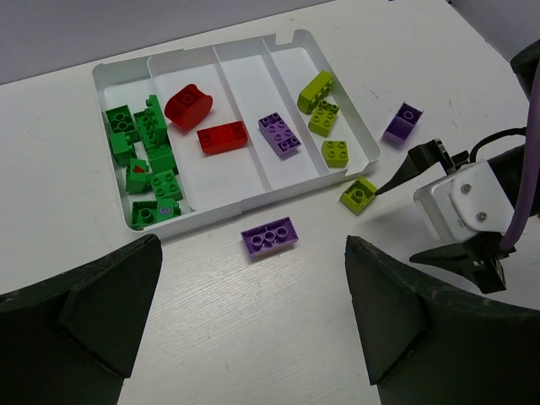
<question>Placing a thin print of this photo face up on a lightbox and looking down, which side would the white tray at 362,143 appear on: right or left?</question>
<answer>right</answer>
<question>Tapping the white tray at 362,143 on its left edge sends it which way, toward the centre or away from the centre of the image?</question>
<answer>away from the centre</answer>
